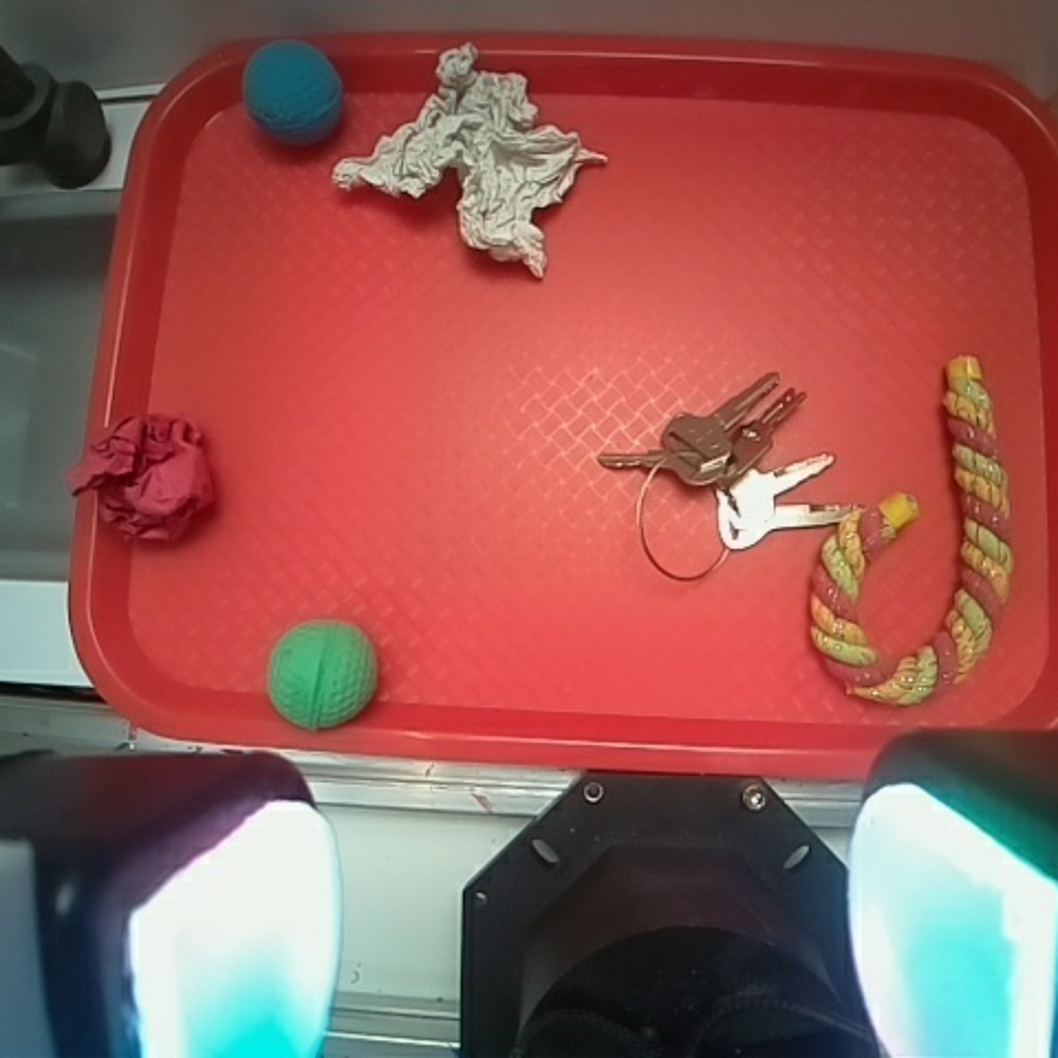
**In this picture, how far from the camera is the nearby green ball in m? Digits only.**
0.265

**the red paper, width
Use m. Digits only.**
0.045

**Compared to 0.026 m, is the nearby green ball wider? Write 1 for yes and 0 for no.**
1

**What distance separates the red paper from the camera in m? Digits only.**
0.272

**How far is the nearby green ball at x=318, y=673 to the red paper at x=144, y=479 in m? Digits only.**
0.101

